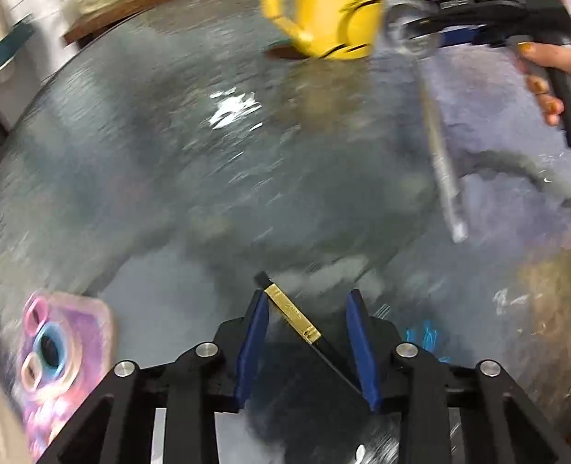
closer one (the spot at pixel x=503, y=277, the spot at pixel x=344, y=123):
the spot at pixel x=503, y=277
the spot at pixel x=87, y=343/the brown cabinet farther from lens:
not visible
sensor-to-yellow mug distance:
6.7 inches
